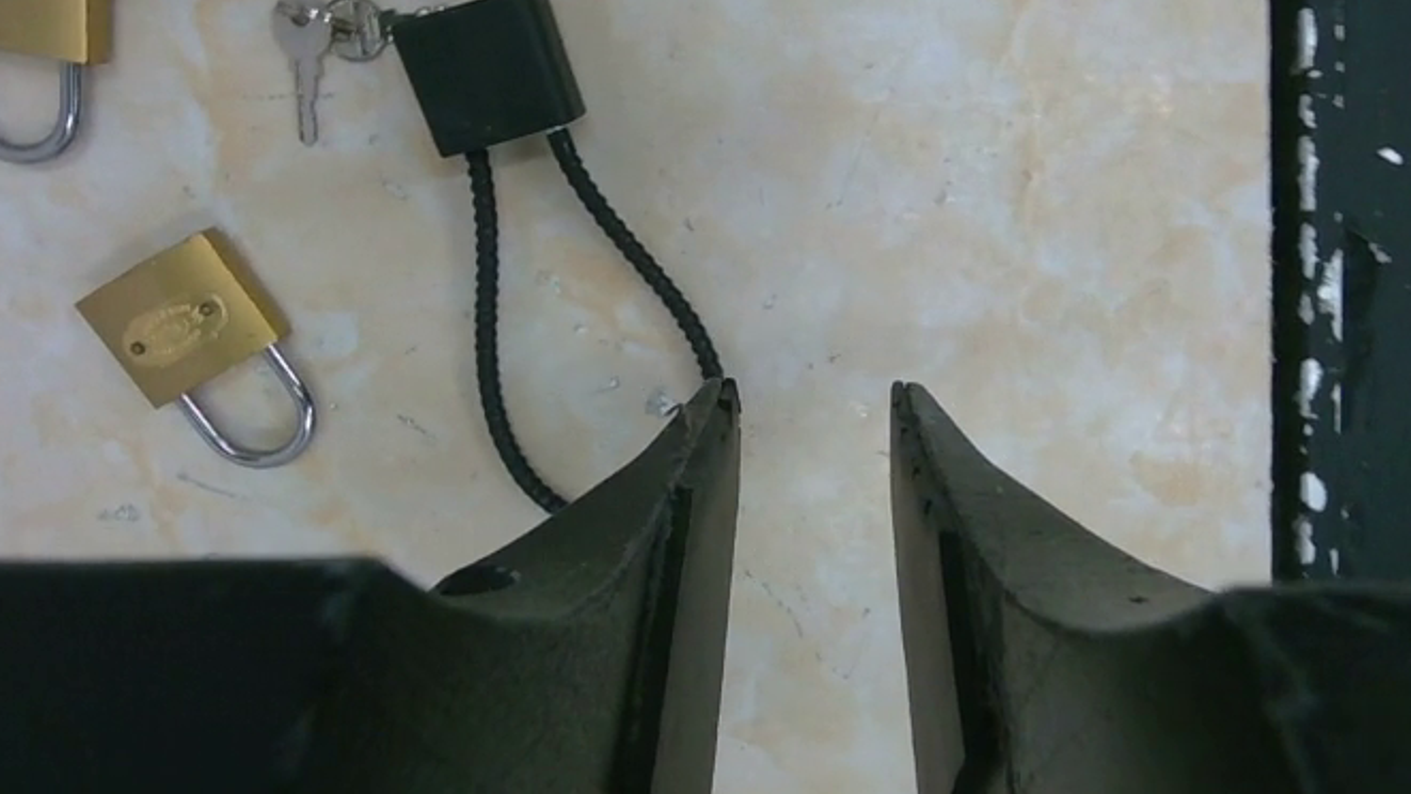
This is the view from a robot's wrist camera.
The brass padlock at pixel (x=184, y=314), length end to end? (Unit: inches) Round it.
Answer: About 2 in
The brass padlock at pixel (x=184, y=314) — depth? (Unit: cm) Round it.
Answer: About 22 cm
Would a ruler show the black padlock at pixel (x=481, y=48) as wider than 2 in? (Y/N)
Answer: N
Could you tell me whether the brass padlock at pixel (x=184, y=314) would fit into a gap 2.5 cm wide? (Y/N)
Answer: N
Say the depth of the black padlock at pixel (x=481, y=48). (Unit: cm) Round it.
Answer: About 20 cm
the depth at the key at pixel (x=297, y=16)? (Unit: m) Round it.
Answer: About 0.21 m
